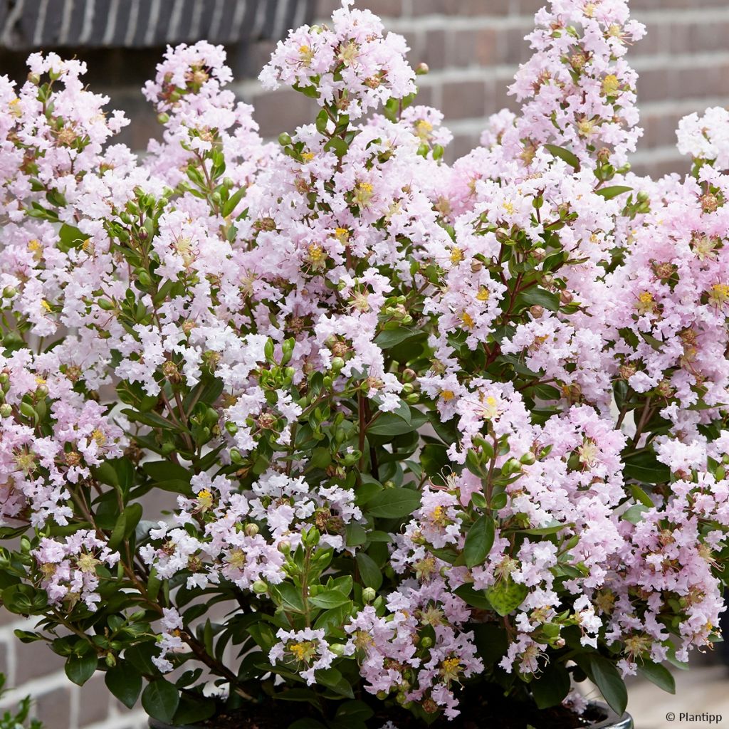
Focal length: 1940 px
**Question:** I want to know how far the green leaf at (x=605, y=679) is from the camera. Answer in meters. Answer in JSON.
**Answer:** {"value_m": 1.241}

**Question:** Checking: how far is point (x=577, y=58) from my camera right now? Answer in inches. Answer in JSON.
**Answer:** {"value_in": 50.7}

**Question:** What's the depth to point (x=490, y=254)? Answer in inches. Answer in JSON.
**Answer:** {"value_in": 46.6}

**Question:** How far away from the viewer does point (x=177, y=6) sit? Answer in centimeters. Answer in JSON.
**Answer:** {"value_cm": 177.2}

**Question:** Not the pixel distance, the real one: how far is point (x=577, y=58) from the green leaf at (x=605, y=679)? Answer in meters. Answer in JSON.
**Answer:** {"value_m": 0.408}

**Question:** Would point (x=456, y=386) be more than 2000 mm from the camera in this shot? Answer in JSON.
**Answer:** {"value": false}

